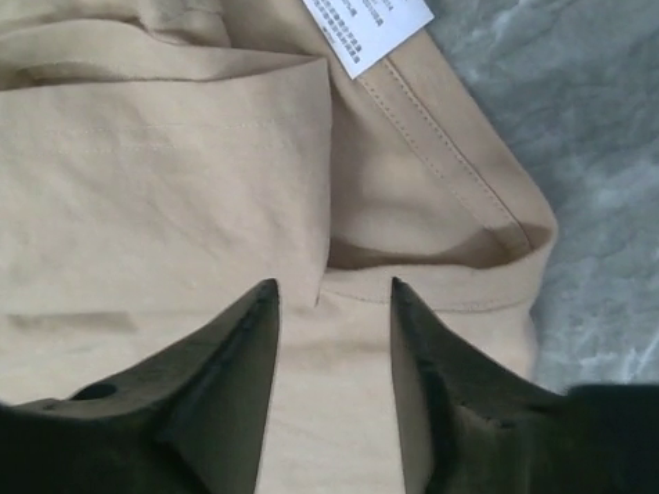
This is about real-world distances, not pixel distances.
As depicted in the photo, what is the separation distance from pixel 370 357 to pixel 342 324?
0.064ft

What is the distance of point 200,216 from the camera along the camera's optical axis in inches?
7.39

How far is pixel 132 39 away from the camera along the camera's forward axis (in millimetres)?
168

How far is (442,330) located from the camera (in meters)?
0.11

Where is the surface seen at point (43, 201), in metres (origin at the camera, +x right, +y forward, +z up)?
(-0.101, 0.196, 0.016)

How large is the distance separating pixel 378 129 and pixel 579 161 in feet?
0.22

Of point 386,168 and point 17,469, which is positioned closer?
point 17,469

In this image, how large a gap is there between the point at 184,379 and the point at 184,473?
1.6 cm

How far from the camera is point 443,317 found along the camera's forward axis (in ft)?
0.66

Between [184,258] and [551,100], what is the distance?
0.13 meters

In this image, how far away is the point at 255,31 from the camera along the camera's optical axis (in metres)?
0.17

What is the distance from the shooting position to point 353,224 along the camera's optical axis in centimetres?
20.0

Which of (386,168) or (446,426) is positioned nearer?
(446,426)

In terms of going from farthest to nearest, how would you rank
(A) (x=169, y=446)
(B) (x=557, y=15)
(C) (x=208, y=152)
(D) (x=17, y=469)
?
(C) (x=208, y=152) → (B) (x=557, y=15) → (A) (x=169, y=446) → (D) (x=17, y=469)

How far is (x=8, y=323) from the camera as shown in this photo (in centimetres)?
26.3

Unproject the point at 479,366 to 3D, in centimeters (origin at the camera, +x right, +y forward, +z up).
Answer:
(2.5, 8.9, -1.9)

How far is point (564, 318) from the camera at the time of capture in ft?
0.66

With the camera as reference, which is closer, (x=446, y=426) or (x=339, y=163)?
(x=446, y=426)

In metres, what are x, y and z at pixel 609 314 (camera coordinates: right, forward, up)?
(0.103, 0.196, -0.025)

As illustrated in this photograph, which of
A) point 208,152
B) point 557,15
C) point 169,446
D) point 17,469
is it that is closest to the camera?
point 17,469

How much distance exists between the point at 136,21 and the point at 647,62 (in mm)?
155

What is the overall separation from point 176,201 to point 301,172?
46mm

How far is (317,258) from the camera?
0.614 ft
